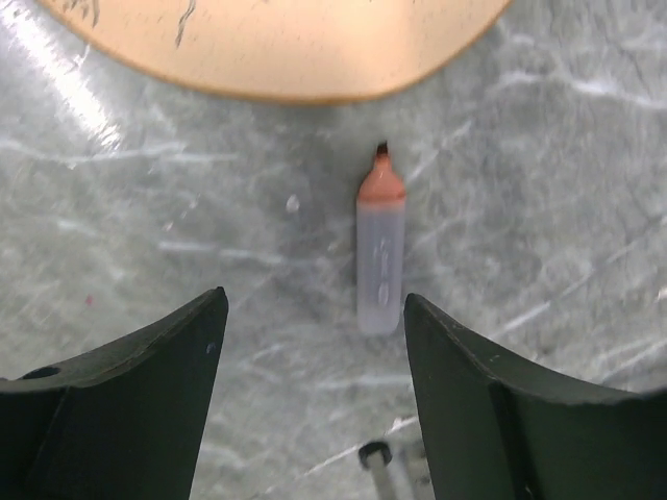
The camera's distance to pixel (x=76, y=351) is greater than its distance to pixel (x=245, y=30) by 6.8 cm.
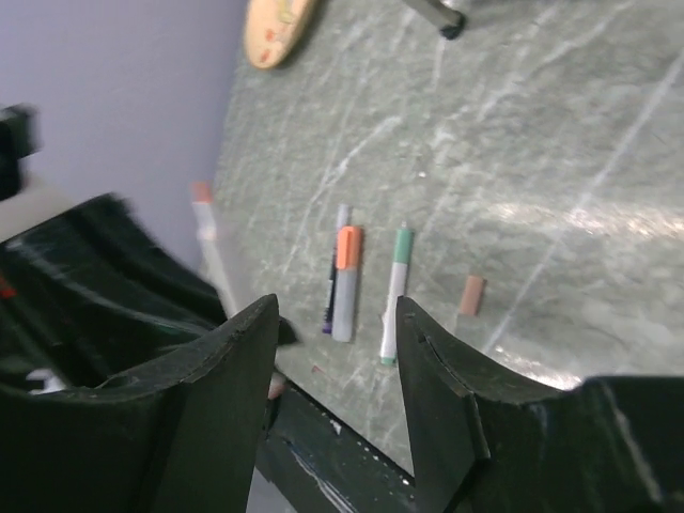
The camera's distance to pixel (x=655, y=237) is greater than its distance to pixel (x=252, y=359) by 12.6 cm.
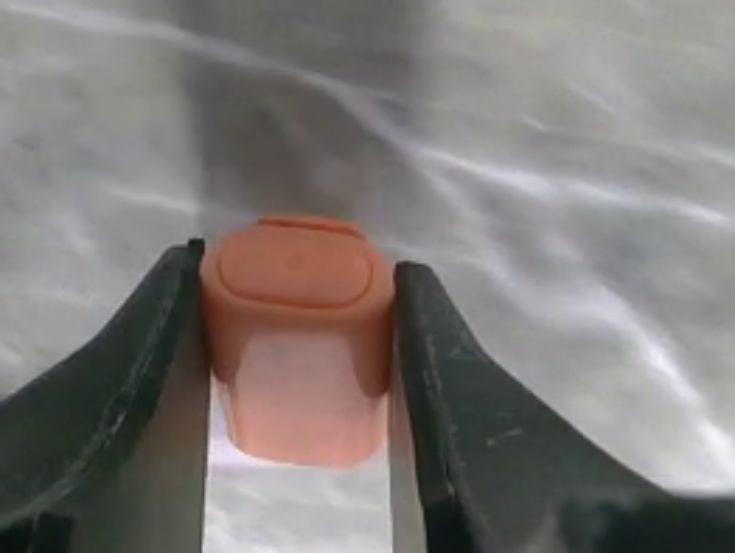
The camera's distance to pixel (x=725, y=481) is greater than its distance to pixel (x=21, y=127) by 9.8 cm.
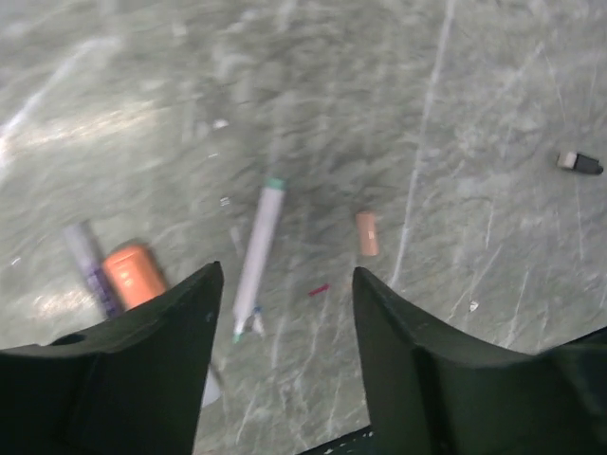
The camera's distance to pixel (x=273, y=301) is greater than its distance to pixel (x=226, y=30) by 4.2 cm.
